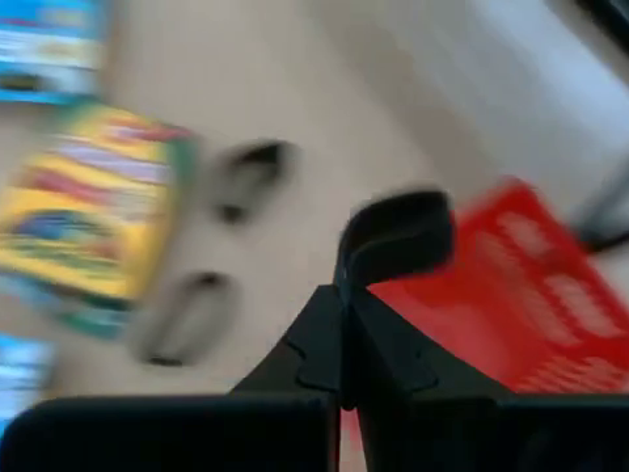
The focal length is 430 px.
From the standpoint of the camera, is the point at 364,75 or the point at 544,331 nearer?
the point at 544,331

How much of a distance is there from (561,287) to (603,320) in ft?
0.085

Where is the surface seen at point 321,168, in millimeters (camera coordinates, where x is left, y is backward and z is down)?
(-4, -273, -43)

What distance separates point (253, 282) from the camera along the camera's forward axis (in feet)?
0.799

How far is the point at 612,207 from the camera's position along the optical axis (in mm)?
329

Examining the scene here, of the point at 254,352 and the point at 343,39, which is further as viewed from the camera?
the point at 343,39

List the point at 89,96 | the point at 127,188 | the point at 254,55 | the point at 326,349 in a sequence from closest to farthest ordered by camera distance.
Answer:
the point at 326,349 → the point at 127,188 → the point at 89,96 → the point at 254,55

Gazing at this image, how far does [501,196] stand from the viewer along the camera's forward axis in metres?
0.235

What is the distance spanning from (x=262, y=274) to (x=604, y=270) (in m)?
0.247

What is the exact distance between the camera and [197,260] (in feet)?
0.780

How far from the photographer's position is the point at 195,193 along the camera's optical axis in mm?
249

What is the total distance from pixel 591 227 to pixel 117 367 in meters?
0.330

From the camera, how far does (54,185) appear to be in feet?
0.668

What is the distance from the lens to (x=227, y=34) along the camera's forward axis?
289 mm

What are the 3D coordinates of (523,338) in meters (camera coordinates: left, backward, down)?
(-0.113, -0.232, 0.056)

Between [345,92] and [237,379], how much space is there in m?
0.200

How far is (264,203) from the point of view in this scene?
0.844 feet

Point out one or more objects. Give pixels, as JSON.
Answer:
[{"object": "black clip", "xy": [396, 236]}]
